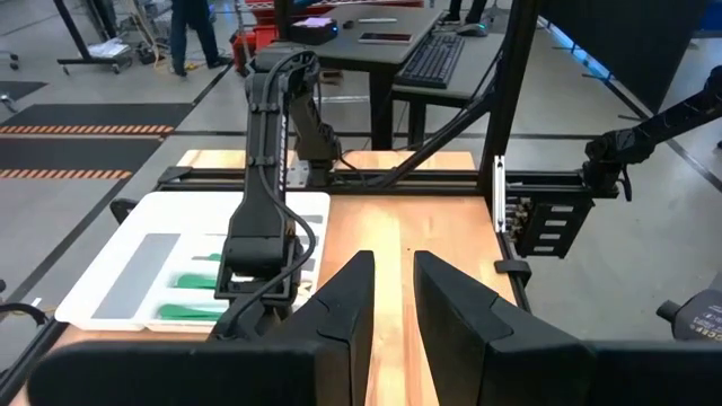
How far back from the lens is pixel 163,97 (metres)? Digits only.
3.254
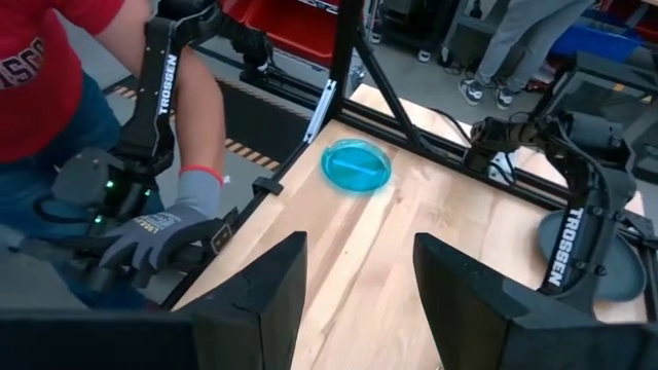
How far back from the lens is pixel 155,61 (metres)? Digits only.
0.436
